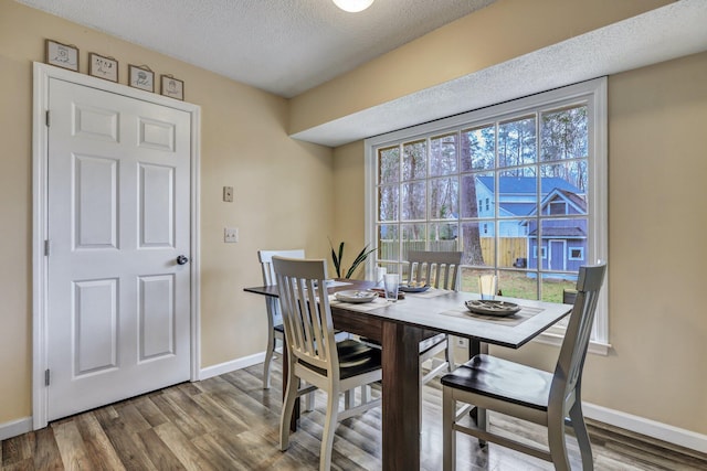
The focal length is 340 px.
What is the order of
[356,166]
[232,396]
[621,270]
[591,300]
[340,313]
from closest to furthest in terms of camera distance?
[591,300], [340,313], [621,270], [232,396], [356,166]

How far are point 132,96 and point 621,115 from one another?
3094 millimetres

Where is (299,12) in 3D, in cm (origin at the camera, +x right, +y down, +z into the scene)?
(-31, -130, 197)

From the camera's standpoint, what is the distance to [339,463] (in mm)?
1634

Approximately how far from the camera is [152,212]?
7.89 ft

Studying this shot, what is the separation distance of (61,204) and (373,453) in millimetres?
2285

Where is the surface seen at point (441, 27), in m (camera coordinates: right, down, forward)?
(0.55, -1.30, 2.12)

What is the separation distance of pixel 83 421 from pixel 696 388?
11.2 feet

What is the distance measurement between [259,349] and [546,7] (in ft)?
10.2

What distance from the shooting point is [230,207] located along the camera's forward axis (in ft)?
9.25

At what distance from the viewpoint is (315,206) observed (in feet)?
11.5

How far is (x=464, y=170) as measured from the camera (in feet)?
8.96

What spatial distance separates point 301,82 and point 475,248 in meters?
2.00

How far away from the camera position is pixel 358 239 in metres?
3.44

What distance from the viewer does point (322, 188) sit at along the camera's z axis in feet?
11.7

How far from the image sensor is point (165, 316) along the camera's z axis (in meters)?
2.46

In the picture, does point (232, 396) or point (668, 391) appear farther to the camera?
point (232, 396)

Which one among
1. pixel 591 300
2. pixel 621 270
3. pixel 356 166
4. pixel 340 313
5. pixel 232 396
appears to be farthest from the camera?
pixel 356 166

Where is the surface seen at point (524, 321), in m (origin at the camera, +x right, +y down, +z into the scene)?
(0.69, 0.35, 1.38)

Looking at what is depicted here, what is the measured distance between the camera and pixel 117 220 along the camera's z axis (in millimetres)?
2250

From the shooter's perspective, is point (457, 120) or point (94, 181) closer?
point (94, 181)

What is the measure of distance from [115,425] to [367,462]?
1.50 metres
